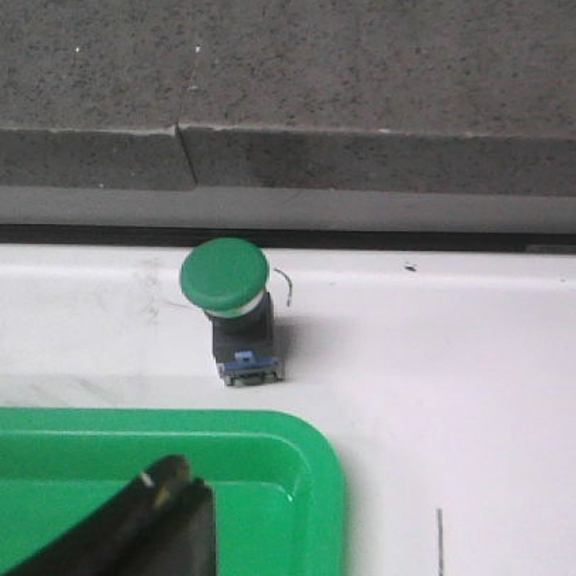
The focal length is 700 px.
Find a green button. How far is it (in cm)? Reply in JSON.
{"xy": [224, 273], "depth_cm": 30.0}
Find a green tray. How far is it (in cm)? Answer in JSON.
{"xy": [26, 471], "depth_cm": 31.5}
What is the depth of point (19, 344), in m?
0.365
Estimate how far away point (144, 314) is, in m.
0.377
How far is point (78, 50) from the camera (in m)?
0.359
